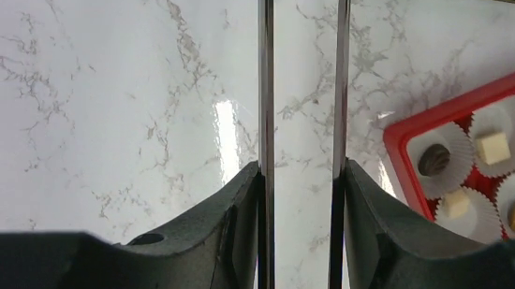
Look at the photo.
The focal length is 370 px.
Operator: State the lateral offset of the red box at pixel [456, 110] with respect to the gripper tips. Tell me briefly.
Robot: Should be 0.138 m to the right.
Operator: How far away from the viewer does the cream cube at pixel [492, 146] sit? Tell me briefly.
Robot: About 0.361 m.
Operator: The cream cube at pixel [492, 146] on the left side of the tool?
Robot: No.
